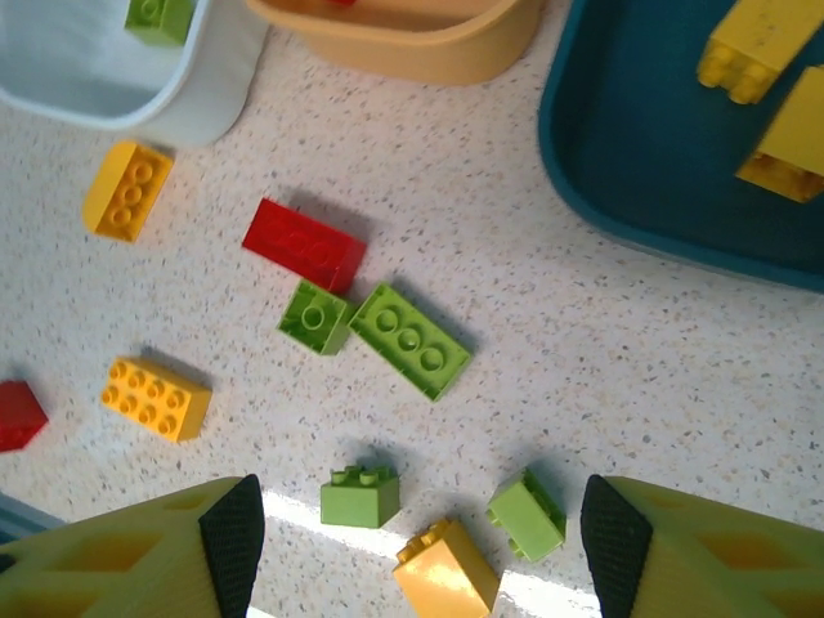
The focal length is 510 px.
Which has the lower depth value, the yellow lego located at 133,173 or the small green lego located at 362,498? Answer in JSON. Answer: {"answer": "small green lego"}
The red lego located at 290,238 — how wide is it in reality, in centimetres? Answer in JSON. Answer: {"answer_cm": 3.0}
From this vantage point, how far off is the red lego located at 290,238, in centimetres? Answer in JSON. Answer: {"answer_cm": 28.1}
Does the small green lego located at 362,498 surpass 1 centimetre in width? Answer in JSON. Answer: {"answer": true}
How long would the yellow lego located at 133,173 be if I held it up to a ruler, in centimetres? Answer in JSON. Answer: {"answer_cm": 6.2}
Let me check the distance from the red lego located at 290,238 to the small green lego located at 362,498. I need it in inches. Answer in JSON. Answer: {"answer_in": 5.7}
